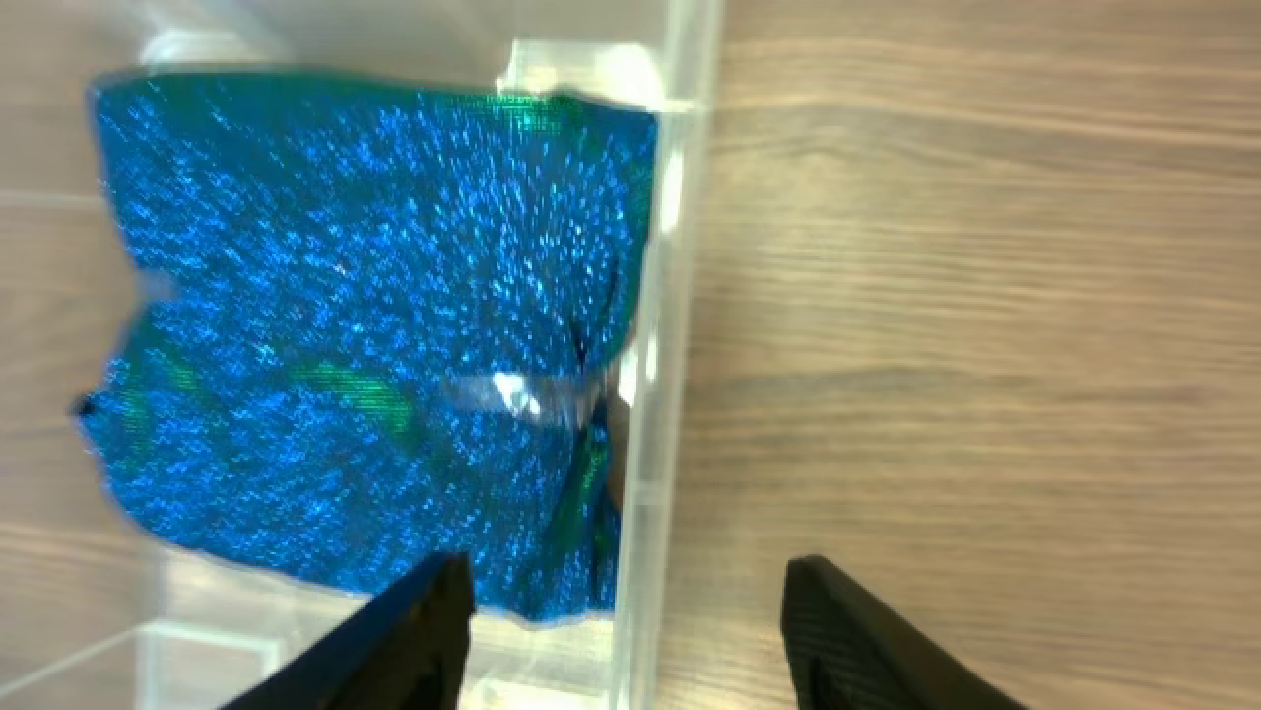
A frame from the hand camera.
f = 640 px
(1) Does a 10 centimeters opening suffice to grasp the glittery blue-green cloth across its width?
1) No
2) Yes
Solution: 1
(2) Tell me the distance between the container at pixel [146, 628] and the glittery blue-green cloth at pixel [383, 229].
1) 26.3 centimeters
2) 5.8 centimeters
3) 12.4 centimeters
4) 55.9 centimeters
Solution: 1
